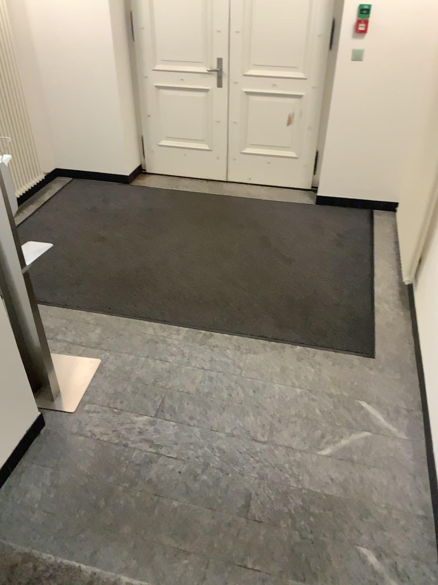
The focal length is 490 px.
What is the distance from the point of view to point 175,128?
15.7ft

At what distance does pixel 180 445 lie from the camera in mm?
2418

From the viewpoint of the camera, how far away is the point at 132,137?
4.74 m

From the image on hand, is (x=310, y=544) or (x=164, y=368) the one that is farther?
(x=164, y=368)

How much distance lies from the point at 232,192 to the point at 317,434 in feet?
9.71

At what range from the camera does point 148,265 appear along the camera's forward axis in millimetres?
3756

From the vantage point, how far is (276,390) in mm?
2725

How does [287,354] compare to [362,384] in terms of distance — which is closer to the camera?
[362,384]

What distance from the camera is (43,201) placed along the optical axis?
4.45 meters

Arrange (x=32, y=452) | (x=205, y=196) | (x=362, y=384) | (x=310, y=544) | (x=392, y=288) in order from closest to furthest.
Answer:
1. (x=310, y=544)
2. (x=32, y=452)
3. (x=362, y=384)
4. (x=392, y=288)
5. (x=205, y=196)

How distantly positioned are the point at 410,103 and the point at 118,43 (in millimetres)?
2508

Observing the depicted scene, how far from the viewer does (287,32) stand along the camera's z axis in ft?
13.4

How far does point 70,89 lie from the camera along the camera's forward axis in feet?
14.9

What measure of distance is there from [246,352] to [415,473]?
3.72 feet

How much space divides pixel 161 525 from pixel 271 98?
11.9ft

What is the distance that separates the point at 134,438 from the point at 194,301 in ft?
3.83

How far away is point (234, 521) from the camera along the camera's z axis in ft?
6.90

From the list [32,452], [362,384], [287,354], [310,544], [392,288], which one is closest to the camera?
[310,544]

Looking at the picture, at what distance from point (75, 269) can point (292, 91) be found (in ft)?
8.01

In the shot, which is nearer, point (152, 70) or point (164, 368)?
point (164, 368)

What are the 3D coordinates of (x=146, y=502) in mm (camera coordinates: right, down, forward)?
(-321, 964, 2170)

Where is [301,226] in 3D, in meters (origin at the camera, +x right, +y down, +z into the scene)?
(0.73, -0.53, 4.28)

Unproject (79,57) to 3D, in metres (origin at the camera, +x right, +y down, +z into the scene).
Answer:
(-1.23, -2.04, 4.33)
